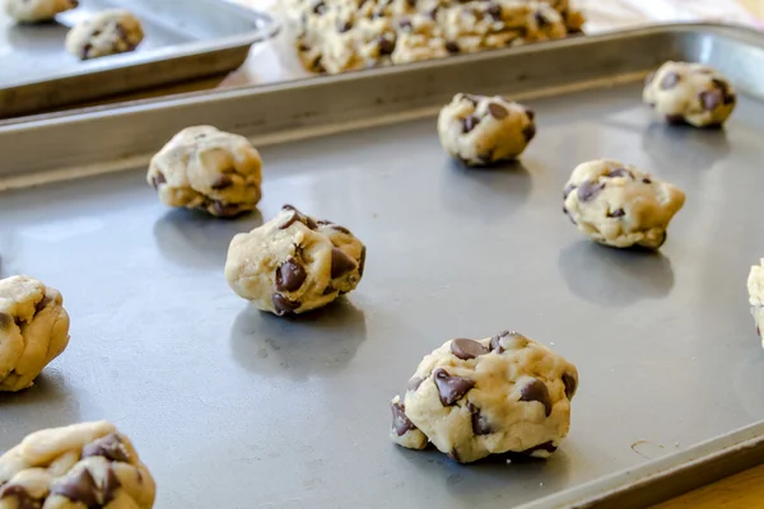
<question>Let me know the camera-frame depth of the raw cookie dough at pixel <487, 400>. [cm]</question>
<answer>About 35.1 centimetres</answer>
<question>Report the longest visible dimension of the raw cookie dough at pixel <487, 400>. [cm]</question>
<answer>About 4.6 centimetres</answer>
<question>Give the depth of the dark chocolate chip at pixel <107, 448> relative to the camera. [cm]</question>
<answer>About 31.4 centimetres</answer>
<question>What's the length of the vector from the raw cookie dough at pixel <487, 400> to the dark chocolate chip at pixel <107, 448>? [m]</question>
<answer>About 0.094 metres</answer>
